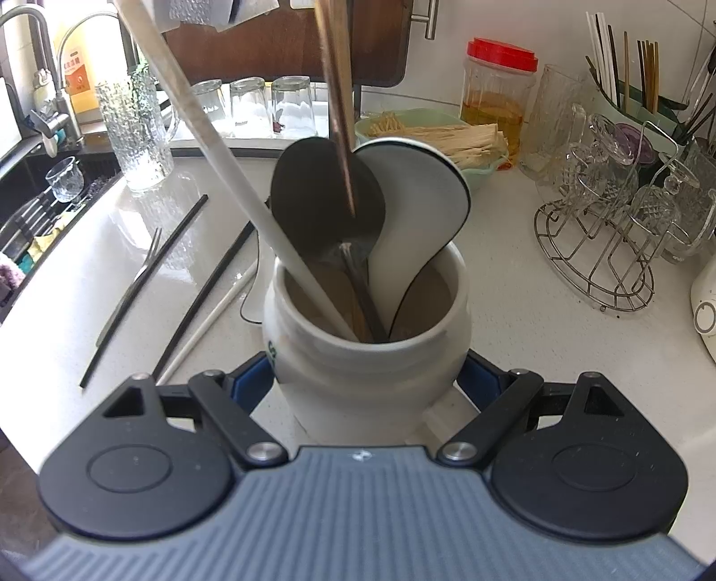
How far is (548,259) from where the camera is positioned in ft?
0.981

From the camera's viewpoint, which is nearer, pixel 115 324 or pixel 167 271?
pixel 115 324

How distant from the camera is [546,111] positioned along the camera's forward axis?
13.71 inches

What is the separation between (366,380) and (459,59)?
47.4cm

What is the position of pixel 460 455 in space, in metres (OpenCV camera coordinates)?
(0.019, 0.035, 0.057)

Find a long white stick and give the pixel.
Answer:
(215,139)

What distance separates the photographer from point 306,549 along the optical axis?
3.5 cm

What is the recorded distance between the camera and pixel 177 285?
0.261 m

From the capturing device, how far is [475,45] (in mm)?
316

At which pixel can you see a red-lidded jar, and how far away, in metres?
[497, 98], 0.342 metres

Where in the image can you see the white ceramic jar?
(367, 358)

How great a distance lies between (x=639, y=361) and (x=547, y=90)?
339 mm

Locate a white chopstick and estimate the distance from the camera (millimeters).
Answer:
[210, 322], 238 millimeters

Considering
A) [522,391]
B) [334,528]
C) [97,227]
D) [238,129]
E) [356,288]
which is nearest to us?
[334,528]

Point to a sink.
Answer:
(40, 210)

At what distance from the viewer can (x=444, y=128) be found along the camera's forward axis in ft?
1.006

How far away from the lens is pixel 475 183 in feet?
1.000

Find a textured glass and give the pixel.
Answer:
(134,134)

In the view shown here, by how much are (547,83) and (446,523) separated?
1.539 feet

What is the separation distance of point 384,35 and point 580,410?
428 millimetres

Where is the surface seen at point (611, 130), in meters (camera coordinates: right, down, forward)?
(0.247, -0.146, 0.238)

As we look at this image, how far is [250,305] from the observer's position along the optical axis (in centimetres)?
25.1

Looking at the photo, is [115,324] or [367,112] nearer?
[115,324]
